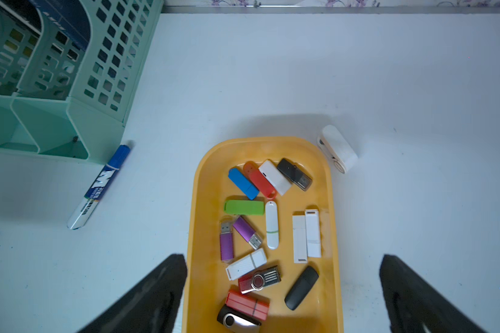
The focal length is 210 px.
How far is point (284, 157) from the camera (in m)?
0.304
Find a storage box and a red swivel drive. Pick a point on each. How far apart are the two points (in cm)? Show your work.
Storage box: pixel (316, 317), depth ≈ 25.9 cm
Red swivel drive: pixel (257, 178), depth ≈ 29.2 cm
Offset in the image plane ≈ 17.7 cm
Depth offset = 29.2 − 25.9 = 3.3 cm
Distance = √(offset in the image plane² + depth offset²) = √(17.7² + 3.3²) = 18.0 cm
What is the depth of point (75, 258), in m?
0.295
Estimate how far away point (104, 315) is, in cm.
6.4
